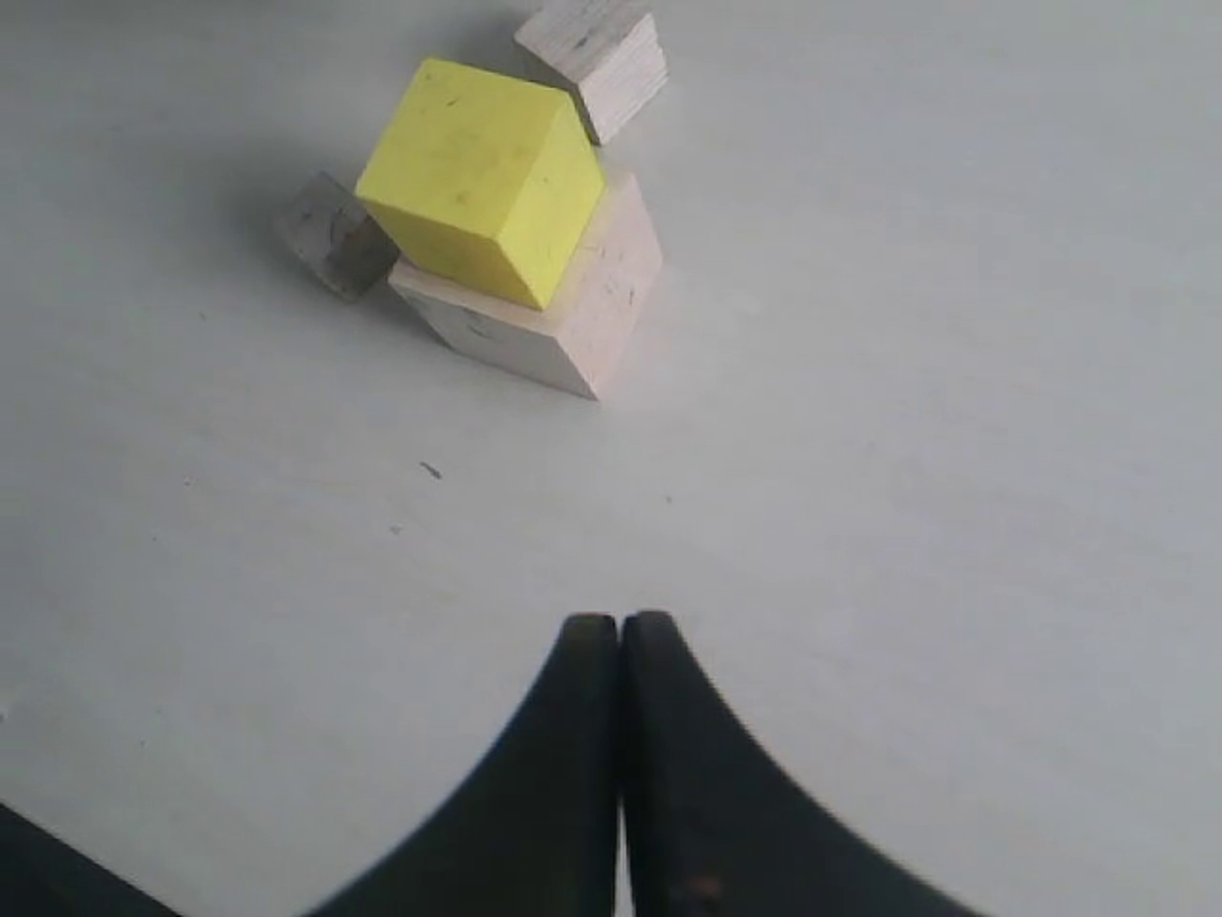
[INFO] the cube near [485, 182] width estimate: 3.2 in
